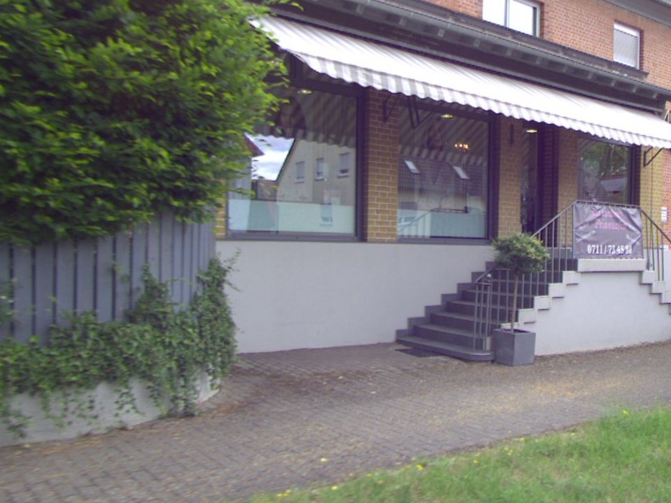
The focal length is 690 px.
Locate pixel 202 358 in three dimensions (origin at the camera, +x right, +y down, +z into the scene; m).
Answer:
(-1.08, 0.86, 5.96)

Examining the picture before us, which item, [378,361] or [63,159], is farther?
[378,361]

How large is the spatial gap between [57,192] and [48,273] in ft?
1.86

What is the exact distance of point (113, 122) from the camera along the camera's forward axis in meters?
5.00

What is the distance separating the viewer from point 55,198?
4864 millimetres

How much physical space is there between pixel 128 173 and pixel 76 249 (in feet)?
2.08

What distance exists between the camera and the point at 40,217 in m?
4.78

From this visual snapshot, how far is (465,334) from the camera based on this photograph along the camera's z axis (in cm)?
901

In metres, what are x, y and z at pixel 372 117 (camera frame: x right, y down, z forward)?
(0.54, -1.77, 9.58)

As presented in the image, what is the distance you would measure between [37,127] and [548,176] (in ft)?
29.9

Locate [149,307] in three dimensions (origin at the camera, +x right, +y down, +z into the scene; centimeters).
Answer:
(-137, 41, 543)

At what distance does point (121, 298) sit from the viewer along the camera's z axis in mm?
5320

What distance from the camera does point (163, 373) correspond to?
5431 mm

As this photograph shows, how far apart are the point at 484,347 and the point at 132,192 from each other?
5001 millimetres

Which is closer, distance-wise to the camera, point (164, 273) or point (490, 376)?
point (164, 273)

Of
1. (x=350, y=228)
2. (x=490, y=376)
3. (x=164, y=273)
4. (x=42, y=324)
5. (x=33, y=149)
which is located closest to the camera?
(x=33, y=149)

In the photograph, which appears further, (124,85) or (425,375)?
(425,375)

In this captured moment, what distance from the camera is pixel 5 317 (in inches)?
190

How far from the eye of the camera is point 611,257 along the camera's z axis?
1007 centimetres

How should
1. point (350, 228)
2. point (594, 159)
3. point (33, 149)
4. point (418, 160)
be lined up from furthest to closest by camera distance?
point (594, 159), point (418, 160), point (350, 228), point (33, 149)

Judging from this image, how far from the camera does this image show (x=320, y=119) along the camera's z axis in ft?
33.1

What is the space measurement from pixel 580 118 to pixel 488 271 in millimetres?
2651

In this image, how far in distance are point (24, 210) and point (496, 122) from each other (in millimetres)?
7879
